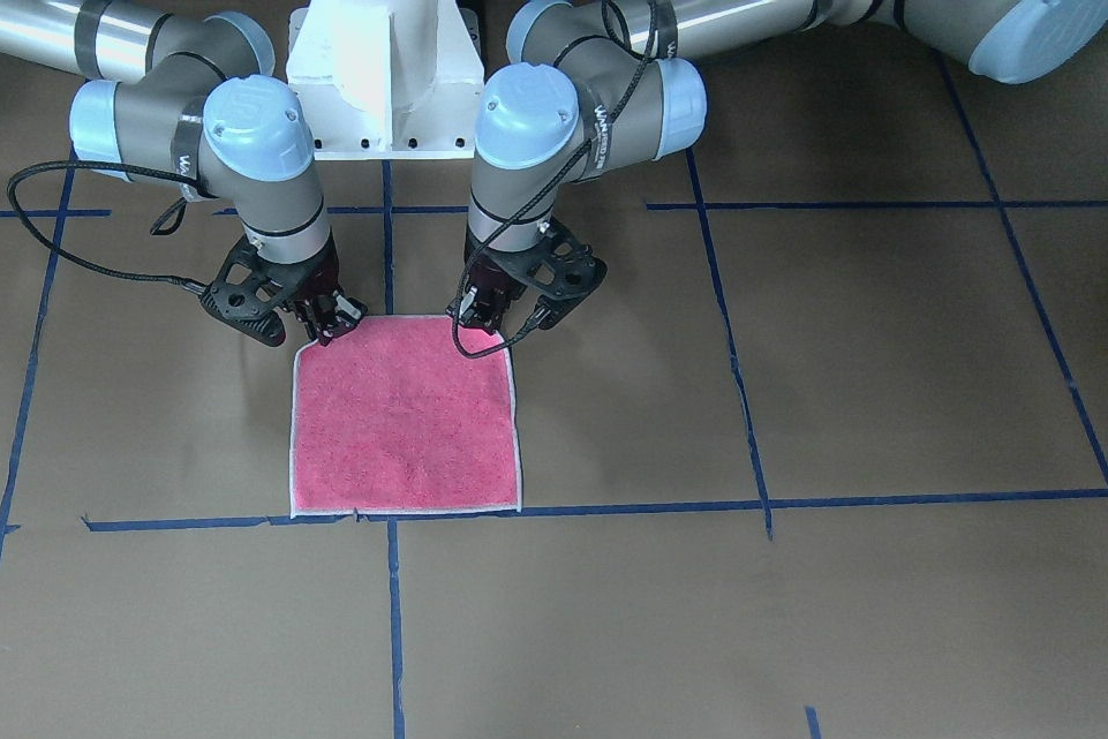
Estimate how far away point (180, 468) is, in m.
0.845
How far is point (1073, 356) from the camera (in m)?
0.960
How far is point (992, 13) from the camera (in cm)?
69.3
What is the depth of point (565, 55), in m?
0.693
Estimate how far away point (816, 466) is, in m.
0.879
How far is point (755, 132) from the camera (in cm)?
107.3
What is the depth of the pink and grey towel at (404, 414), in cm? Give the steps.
Edges: (291, 419), (516, 409)
Actual size: about 24.9 cm
Apparent size = sqrt((516 - 291)^2 + (419 - 409)^2) = 225 px
Focal length: about 800 px
Distance = focal length * actual size / apparent size = 800 * 24.9 / 225 = 88.5 cm
